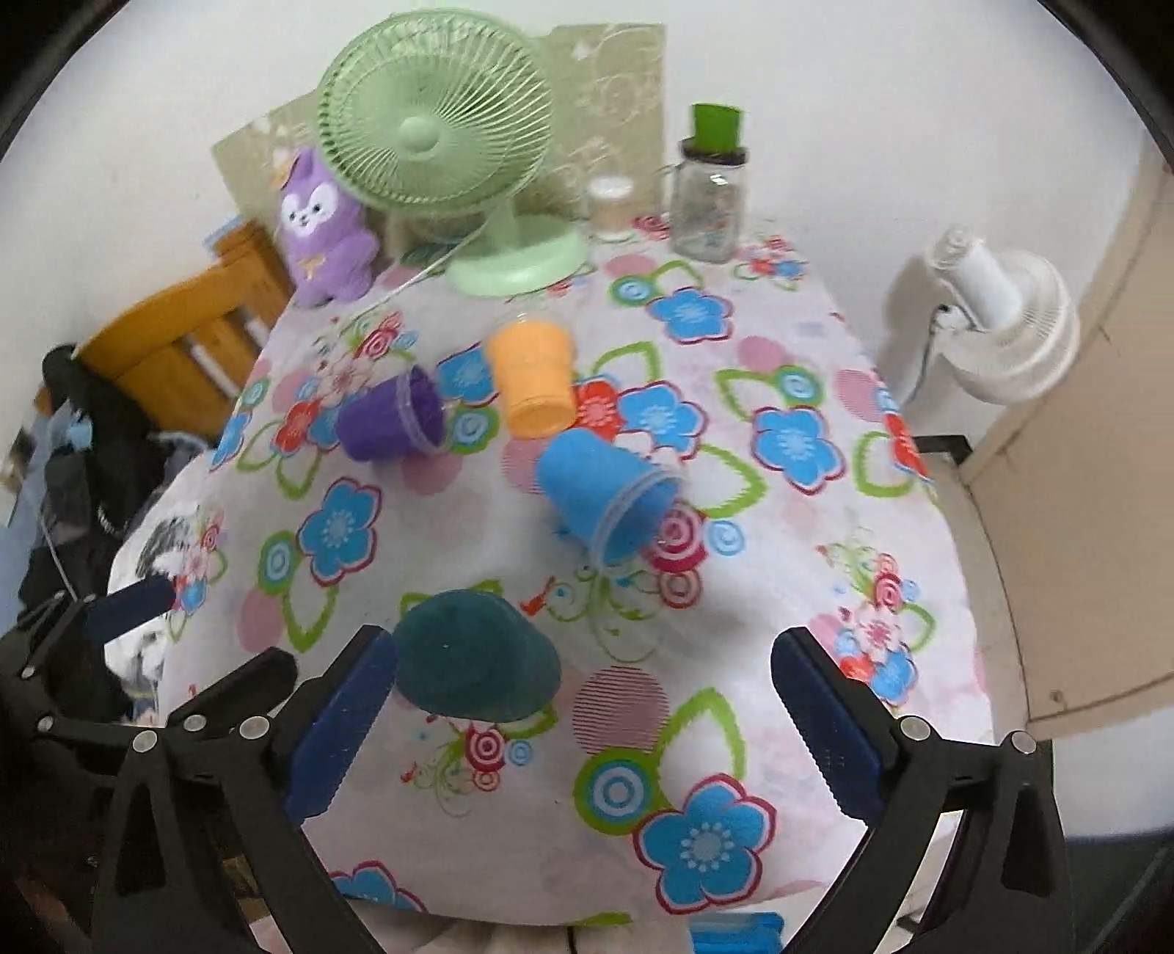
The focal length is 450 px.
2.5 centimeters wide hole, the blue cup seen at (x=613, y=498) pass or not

No.

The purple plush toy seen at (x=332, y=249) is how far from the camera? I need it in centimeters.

Approximately 42.7 centimeters.

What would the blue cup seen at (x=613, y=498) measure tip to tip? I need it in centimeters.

Approximately 8.8 centimeters.

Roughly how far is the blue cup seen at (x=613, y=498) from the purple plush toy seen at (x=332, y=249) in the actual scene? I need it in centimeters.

Approximately 48.3 centimeters.

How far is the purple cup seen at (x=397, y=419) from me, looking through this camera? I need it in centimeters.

Approximately 29.9 centimeters.

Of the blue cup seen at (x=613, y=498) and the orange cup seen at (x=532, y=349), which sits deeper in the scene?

The orange cup.

